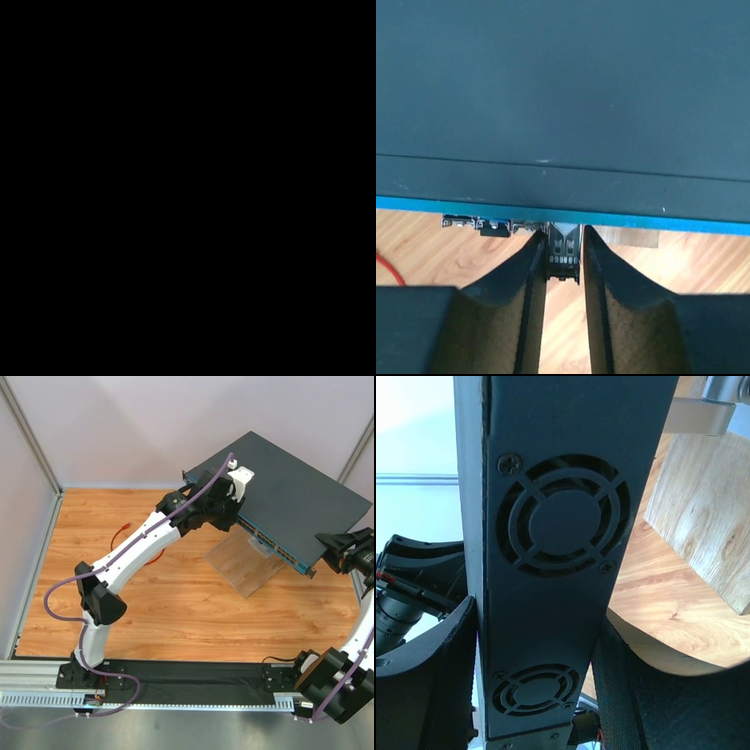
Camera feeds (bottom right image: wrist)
<question>What's the distance between the gripper's fingertips and the wooden stand at (720, 526)? A rough figure will do.</question>
<answer>About 32 centimeters from the wooden stand at (720, 526).</answer>
